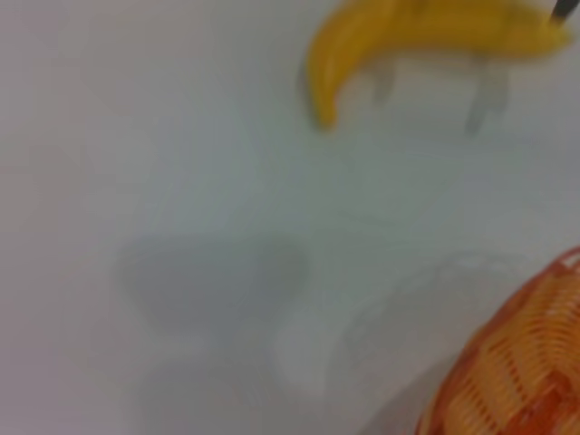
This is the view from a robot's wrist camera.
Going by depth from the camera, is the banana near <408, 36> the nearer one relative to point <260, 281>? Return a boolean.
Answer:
False
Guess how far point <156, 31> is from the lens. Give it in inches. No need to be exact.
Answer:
16
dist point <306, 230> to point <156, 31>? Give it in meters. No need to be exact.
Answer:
0.20
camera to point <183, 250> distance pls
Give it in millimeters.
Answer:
330
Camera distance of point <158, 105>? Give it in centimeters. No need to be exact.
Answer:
38
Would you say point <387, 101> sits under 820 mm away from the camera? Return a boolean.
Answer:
True
